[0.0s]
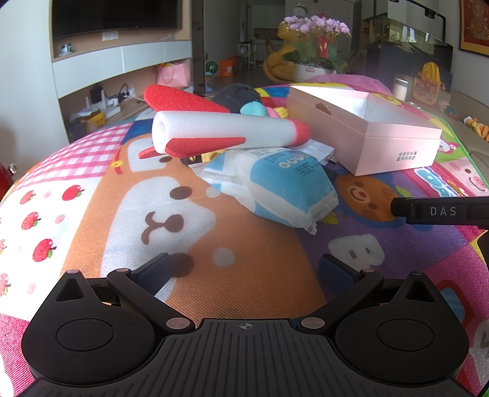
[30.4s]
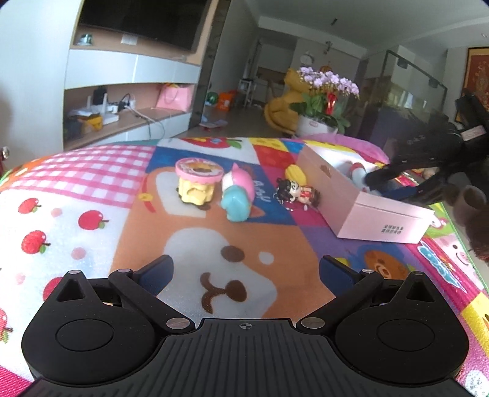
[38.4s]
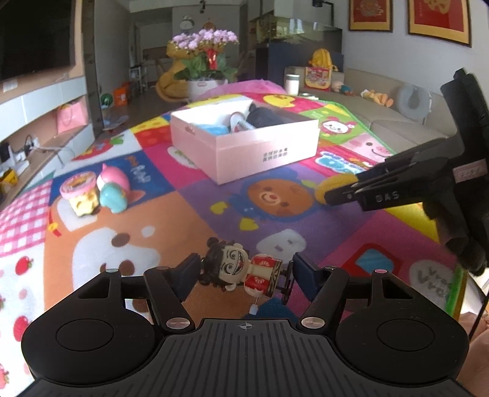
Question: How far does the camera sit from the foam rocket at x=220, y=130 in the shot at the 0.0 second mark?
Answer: The foam rocket at x=220, y=130 in the shot at the 0.0 second mark sits about 15.5 cm away.

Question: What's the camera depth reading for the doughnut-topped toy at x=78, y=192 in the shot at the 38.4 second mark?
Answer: Somewhere near 22.1 cm.

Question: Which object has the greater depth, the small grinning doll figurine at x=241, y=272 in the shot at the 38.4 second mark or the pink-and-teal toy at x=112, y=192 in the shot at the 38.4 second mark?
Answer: The pink-and-teal toy, I'd say.

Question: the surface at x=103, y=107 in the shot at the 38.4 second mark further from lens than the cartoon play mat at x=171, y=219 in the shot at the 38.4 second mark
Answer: yep

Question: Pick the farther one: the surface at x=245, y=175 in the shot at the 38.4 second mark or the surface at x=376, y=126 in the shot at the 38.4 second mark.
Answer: The surface at x=376, y=126 in the shot at the 38.4 second mark, by depth.

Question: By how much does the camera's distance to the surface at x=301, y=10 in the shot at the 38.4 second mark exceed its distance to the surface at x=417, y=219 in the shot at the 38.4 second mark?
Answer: Depth difference is 217.1 cm.

